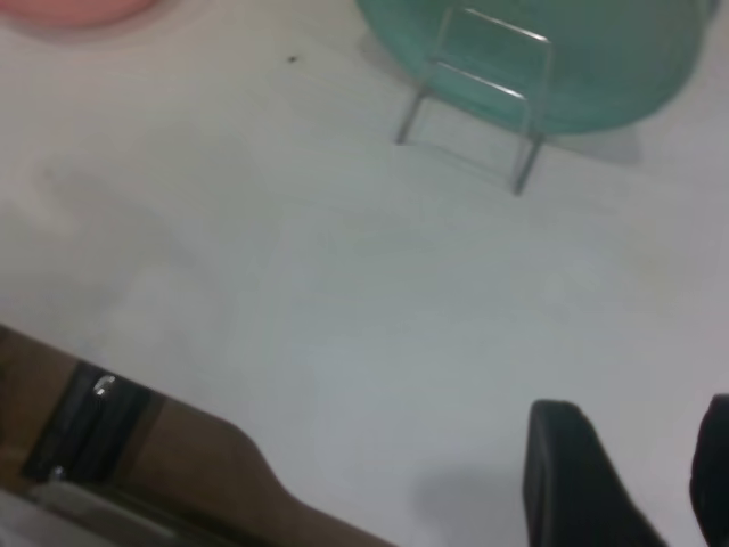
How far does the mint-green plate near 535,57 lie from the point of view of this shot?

0.416 m

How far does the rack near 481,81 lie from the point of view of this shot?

0.443 m

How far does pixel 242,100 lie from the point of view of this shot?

0.478 m

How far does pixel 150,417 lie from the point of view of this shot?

1.284 m

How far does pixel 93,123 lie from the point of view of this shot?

0.477 m

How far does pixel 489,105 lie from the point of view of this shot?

0.457 m

